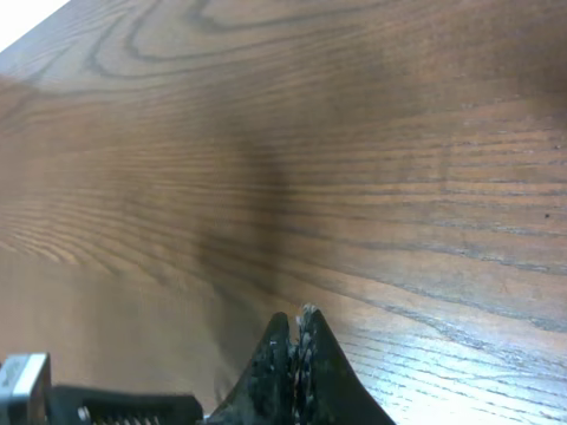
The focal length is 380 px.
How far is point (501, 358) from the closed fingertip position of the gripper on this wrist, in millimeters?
145

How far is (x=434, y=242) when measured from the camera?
0.21 metres

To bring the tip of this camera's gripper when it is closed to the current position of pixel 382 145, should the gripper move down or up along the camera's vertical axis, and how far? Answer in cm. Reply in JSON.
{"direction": "up", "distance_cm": 7.4}

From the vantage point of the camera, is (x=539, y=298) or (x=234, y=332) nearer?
(x=539, y=298)

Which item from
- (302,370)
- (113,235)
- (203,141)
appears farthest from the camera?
(113,235)

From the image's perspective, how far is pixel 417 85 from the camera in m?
0.21

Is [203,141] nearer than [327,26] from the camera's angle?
No

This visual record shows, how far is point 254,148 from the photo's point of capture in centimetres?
29.1

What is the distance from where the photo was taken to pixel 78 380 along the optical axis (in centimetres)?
46.4

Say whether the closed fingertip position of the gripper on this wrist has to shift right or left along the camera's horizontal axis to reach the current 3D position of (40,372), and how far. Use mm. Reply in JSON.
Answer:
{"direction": "left", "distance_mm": 149}

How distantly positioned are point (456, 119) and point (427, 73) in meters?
0.03

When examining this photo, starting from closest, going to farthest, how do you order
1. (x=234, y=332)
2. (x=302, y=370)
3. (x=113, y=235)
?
(x=302, y=370), (x=234, y=332), (x=113, y=235)

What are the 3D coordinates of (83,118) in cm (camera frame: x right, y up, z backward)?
(-24.7, 11.6, -47.2)

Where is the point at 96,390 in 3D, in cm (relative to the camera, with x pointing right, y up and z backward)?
(-10.2, -9.7, -20.9)

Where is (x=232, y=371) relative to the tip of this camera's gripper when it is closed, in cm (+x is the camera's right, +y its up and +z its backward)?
(-4.1, -9.0, -20.6)

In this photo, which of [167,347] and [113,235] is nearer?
[167,347]

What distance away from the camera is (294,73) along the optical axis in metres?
0.27

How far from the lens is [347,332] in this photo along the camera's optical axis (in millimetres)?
238

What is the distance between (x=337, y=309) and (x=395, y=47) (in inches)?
6.42

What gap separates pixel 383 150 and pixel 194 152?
176 millimetres

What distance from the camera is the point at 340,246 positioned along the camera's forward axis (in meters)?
0.24

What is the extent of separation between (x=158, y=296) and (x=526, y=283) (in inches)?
11.81

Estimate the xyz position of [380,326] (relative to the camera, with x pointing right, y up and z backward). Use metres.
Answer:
(0.057, -0.067, -0.225)

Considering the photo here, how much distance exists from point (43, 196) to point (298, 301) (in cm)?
46.0

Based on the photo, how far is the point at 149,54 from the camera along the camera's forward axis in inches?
15.11

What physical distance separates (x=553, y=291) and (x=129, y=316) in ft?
1.20

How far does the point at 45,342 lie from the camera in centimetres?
52.6
